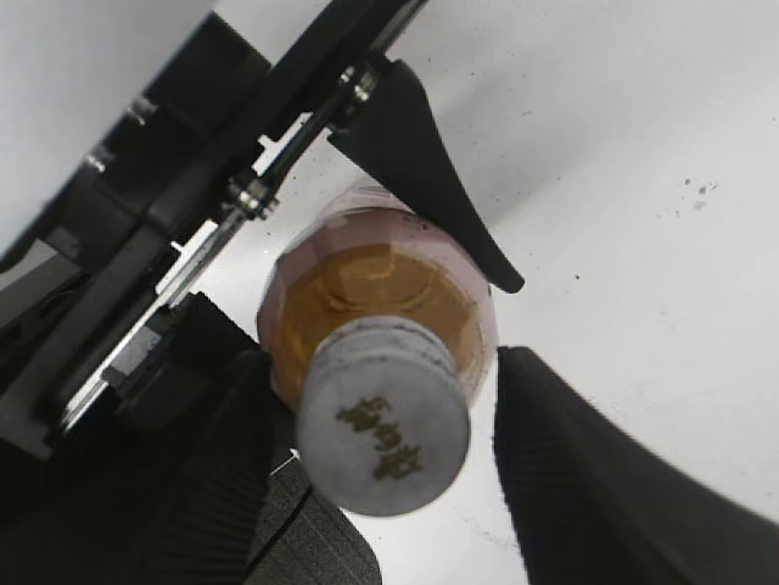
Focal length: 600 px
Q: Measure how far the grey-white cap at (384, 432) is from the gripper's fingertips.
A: 22 millimetres.
